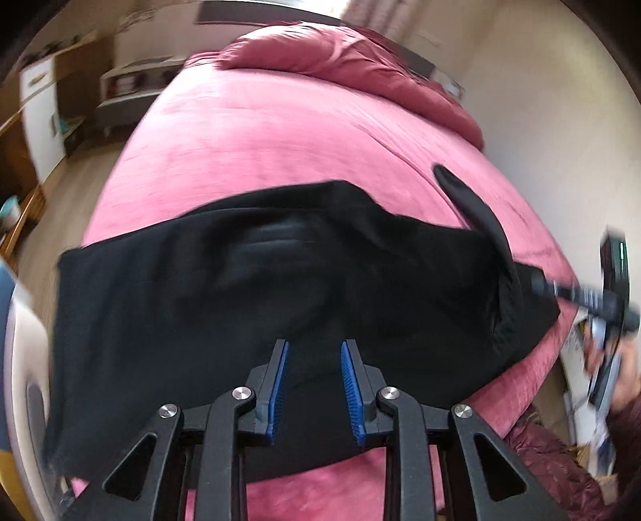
Depth-wise, of pixel (436, 474) and pixel (471, 149), the nearer is pixel (436, 474).
The Euclidean distance from pixel (228, 140) to pixel (298, 239) measures 23.0 cm.
In terms of distance to the camera, between pixel (228, 140) and pixel (298, 239) the larger belongs to pixel (228, 140).
Between pixel (214, 177) and pixel (428, 154), the one that lies farther from the camera is pixel (428, 154).
Measured point to point, pixel (354, 333) and pixel (436, 474) are 14.6 cm apart.
In this image, the depth of pixel (354, 333) is roughly 20.8 cm.
